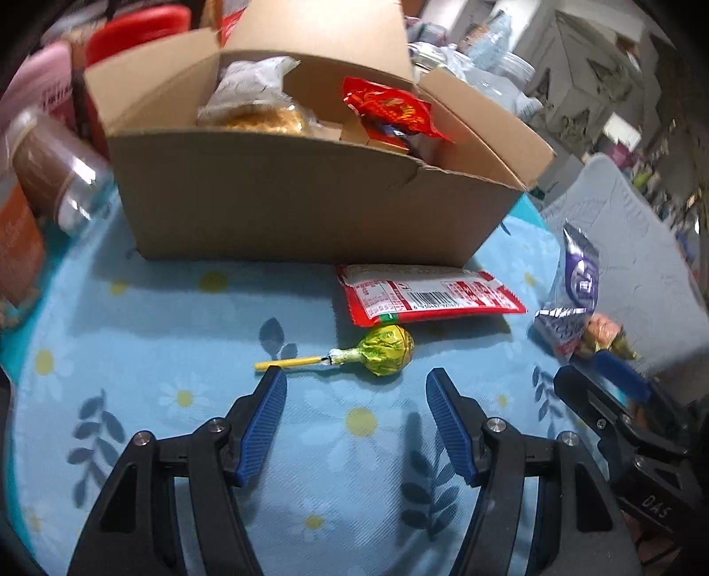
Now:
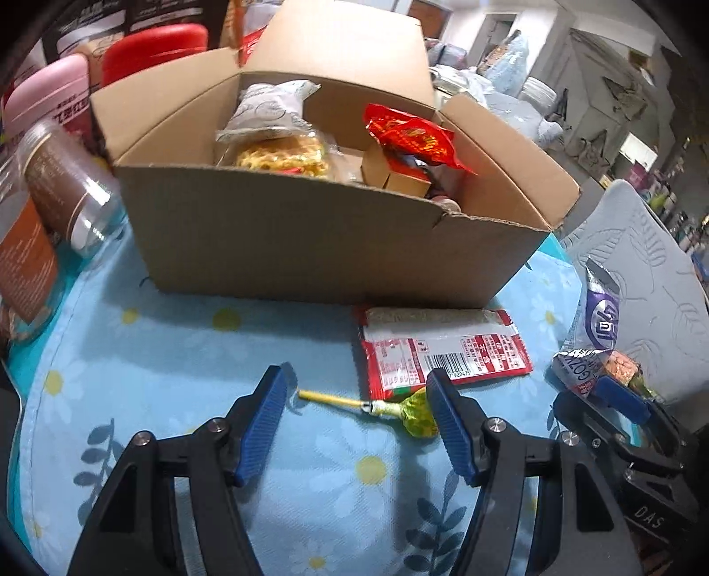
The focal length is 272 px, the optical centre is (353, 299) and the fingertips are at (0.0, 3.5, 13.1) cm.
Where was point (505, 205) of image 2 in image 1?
[481, 168]
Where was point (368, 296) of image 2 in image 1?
[348, 251]
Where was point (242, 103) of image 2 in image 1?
[223, 80]
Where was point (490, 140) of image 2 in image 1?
[466, 109]
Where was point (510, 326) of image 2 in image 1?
[492, 280]
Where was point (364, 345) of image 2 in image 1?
[346, 289]
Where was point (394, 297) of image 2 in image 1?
[373, 252]
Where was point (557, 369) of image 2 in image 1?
[539, 328]
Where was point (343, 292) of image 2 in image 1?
[325, 250]
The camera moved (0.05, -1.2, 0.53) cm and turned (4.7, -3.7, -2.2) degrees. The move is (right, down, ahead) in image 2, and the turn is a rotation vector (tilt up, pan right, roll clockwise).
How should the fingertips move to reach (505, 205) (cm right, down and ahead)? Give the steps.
Same point in image 1: (481, 168)
Lens distortion: too large to triangulate
Depth by eye ≈ 17.2 cm
Right of the camera ≈ 11.4 cm
Down from the camera ≈ -7.0 cm
Offset = (right, down, depth) - fingertips = (11.4, -7.0, 17.2) - (0.0, 3.5, 13.1) = (11.4, -10.5, 4.1) cm
Between the fingers? no
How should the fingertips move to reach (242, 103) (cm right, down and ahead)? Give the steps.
Same point in image 1: (223, 80)
Lens distortion: too large to triangulate
Depth by eye ≈ 18.4 cm
Right of the camera ≈ -10.0 cm
Down from the camera ≈ -17.8 cm
Offset = (right, down, depth) - fingertips = (-10.0, -17.8, 18.4) - (0.0, 3.5, 13.1) = (-10.0, -21.3, 5.3) cm
Between the fingers? no
